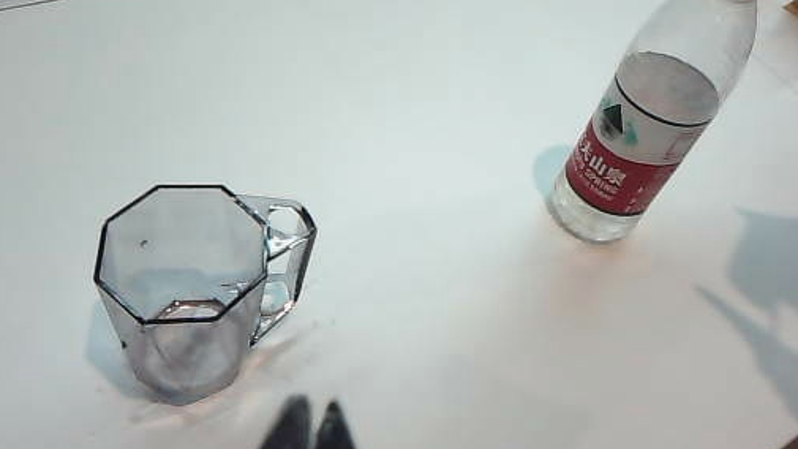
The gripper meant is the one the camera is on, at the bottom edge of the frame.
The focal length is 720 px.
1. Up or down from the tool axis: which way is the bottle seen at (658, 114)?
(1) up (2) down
2
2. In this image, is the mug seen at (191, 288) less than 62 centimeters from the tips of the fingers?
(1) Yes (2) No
1
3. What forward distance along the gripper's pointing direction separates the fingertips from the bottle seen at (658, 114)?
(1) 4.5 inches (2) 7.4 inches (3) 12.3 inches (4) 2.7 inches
3
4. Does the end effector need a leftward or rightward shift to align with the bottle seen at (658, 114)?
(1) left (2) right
2
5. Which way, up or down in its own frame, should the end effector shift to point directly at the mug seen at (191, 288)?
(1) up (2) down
2
